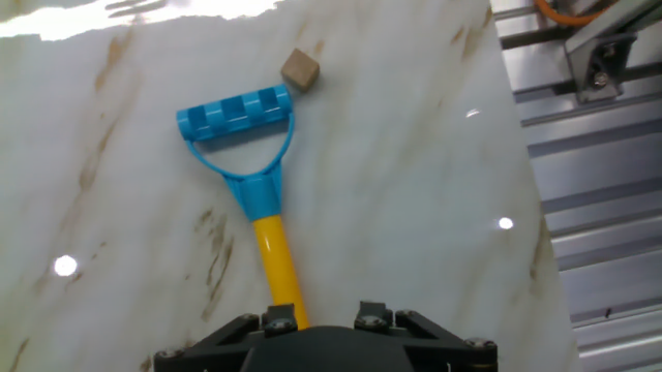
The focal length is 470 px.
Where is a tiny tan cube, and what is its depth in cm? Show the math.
Pixel: (300, 70)
Edges: (287, 61), (314, 80)
Apparent size = √((314 − 287)² + (80 − 61)²) = 33 px
Actual size ≈ 2.2 cm
Distance = focal length × actual size ÷ apparent size = 470 × 2.2 ÷ 33 = 31.3 cm
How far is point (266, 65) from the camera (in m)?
0.329
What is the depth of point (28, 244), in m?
0.318
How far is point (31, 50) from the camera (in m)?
0.330
